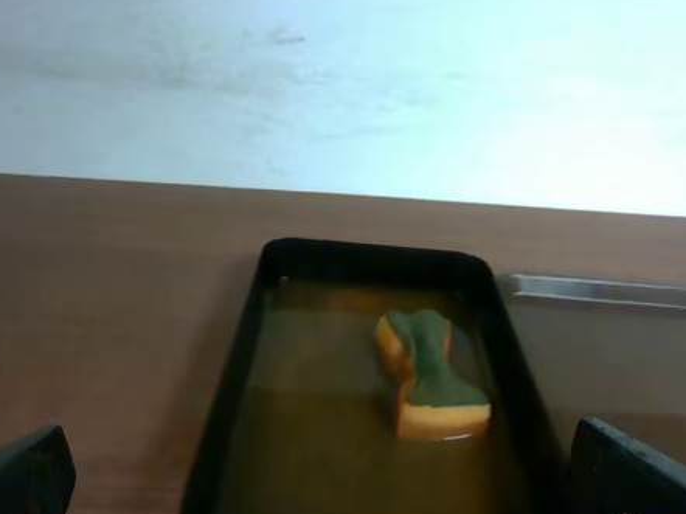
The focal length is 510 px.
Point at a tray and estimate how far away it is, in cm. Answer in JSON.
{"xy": [308, 480], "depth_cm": 28.3}
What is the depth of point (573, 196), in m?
0.62
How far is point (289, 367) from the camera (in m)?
0.36
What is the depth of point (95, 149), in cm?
59.7
